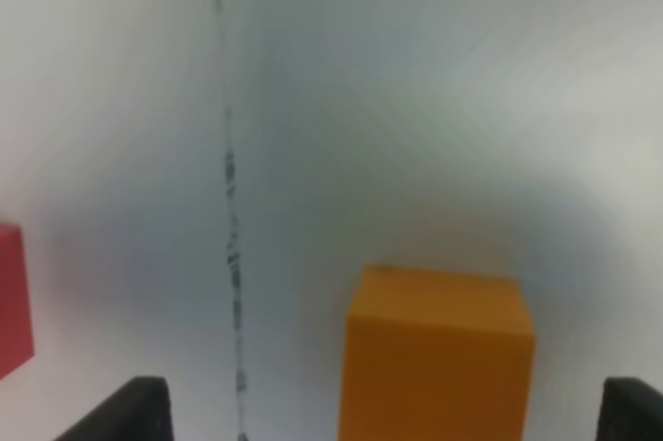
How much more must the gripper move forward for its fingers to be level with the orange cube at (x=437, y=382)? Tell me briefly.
Roughly 18 mm ahead of the tips.
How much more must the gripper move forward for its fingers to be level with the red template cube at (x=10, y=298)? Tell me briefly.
Roughly 63 mm ahead of the tips.
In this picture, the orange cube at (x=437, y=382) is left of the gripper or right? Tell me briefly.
Looks like right.
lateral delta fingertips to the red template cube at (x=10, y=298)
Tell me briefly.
From here, 99 mm left.
